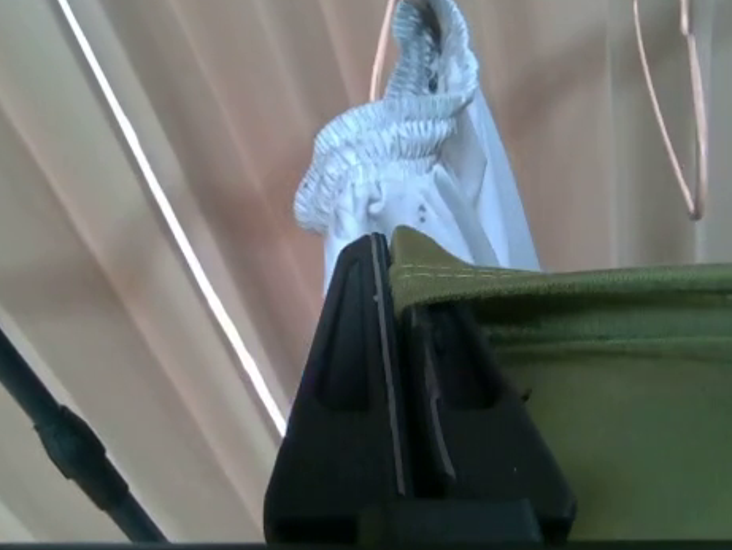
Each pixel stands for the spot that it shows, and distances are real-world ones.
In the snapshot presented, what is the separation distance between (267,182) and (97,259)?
8.59 inches

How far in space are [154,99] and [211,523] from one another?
0.64 meters

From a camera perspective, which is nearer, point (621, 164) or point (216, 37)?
point (216, 37)

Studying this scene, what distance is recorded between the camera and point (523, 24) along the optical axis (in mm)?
616

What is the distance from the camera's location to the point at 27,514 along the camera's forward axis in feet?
2.28

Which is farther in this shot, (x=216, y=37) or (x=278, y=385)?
(x=278, y=385)

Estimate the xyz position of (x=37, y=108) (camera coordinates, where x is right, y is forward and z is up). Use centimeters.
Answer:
(-33.4, 51.1, 16.9)

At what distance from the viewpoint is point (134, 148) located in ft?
1.79

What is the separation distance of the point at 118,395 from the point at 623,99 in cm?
77.0

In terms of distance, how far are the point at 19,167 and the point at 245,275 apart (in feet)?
0.88

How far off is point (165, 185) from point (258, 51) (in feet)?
0.58

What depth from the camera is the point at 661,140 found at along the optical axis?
749mm

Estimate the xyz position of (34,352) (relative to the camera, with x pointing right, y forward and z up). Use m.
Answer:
(-0.395, 0.598, -0.092)

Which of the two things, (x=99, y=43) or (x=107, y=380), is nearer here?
(x=99, y=43)

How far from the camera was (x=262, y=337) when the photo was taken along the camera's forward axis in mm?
694

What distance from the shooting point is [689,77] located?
28.24 inches

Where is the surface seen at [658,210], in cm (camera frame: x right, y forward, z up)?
(43.8, 79.3, 9.7)

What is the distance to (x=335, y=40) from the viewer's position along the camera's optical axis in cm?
56.0

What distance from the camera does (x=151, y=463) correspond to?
71.5cm

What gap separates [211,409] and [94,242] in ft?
0.93

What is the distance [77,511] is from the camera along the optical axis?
72.0cm
